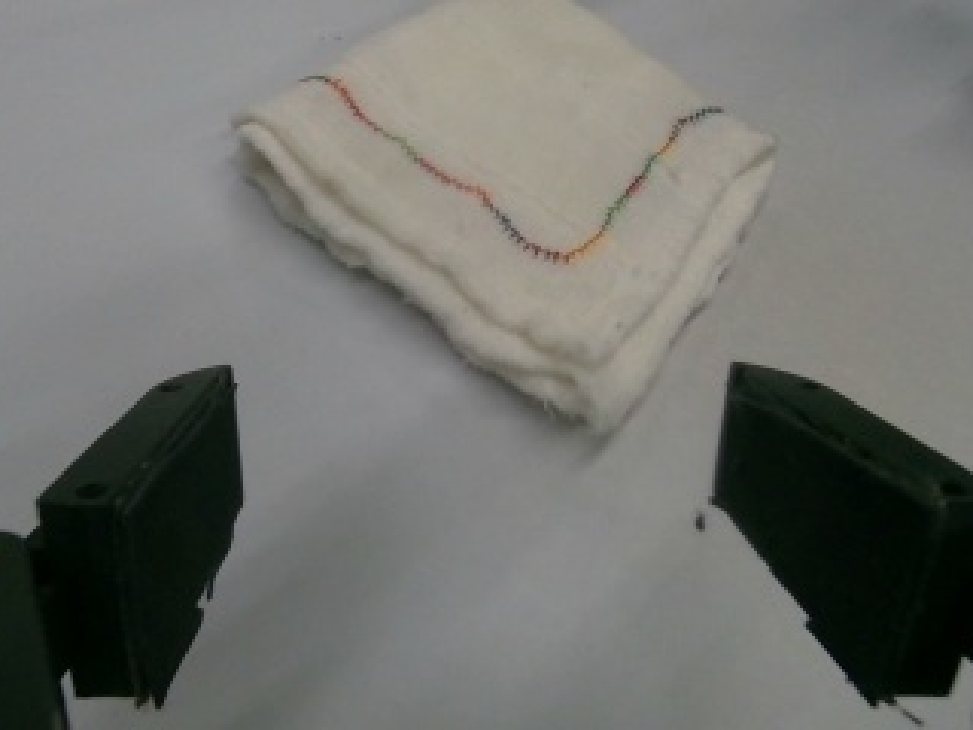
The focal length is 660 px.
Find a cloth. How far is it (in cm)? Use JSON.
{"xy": [500, 159], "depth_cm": 19.7}
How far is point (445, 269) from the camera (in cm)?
17.1
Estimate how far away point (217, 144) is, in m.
0.204
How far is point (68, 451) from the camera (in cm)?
14.3
